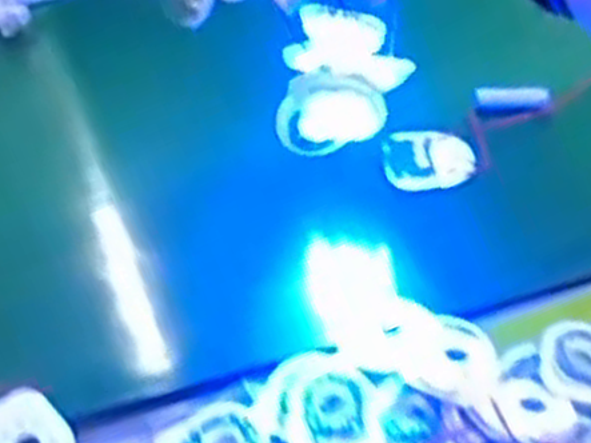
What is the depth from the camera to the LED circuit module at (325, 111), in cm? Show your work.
Edge pixels: (275, 116), (387, 116)
True size across the line of sight ≈ 6.0 cm
Size in the image = 387 - 275 = 112 px
Focal length ≈ 1060 px
Depth = focal length · true size / size in the image = 1060 · 6.0 / 112 = 56.8 cm
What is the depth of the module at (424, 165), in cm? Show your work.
Edge pixels: (382, 163), (478, 160)
True size across the line of sight ≈ 6.3 cm
Size in the image = √((478 - 382)² + (163 - 160)²) = 96 px
Depth = focal length · true size / size in the image = 1060 · 6.3 / 96 = 69.6 cm
